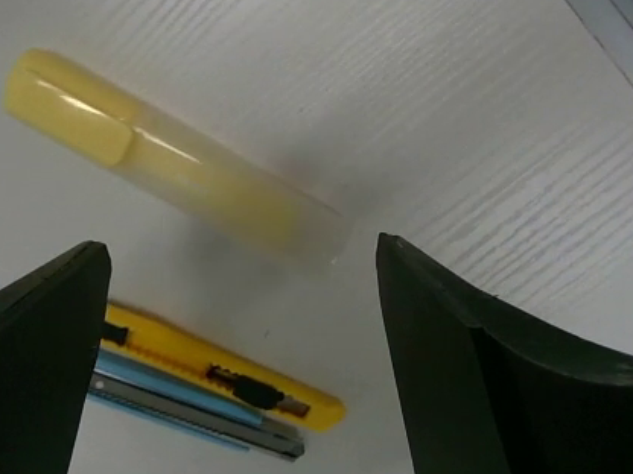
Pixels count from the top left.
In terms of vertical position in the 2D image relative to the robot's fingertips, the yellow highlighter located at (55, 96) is further up.
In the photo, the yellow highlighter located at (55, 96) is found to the left of the gripper.
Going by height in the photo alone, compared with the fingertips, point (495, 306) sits lower.
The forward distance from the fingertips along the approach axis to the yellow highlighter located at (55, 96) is 0.06 m.
